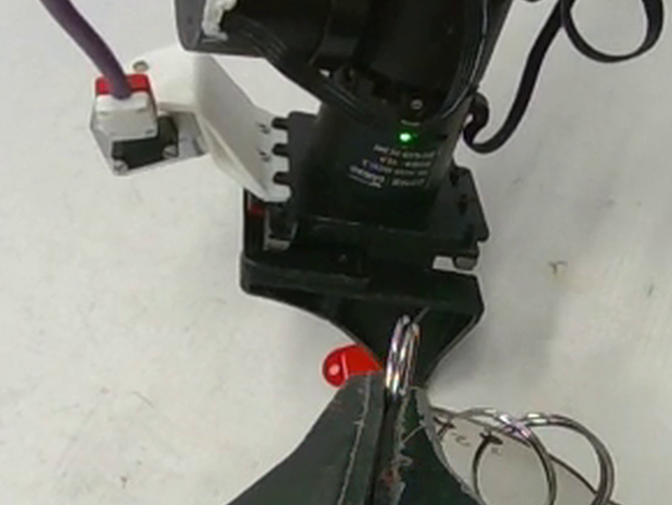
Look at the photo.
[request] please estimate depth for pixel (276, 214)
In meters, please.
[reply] 0.363
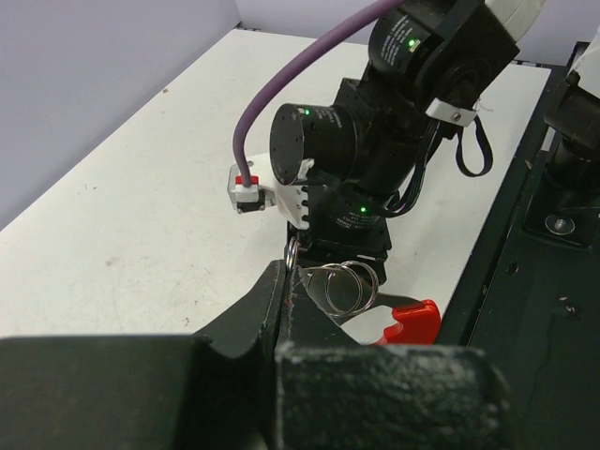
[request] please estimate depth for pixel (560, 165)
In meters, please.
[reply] 0.437
